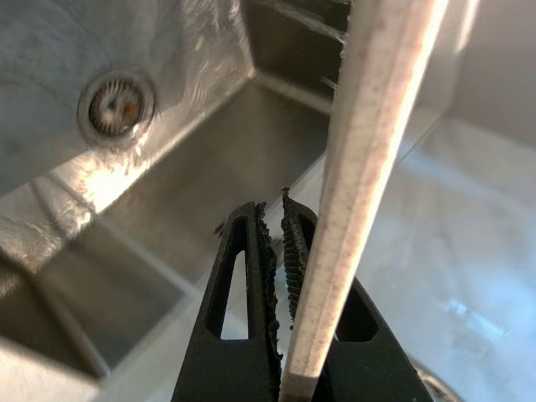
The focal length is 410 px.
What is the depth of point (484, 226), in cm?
63.6
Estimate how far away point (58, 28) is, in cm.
44.5
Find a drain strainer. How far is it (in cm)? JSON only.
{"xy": [116, 100], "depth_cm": 54.4}
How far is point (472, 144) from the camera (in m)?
0.724
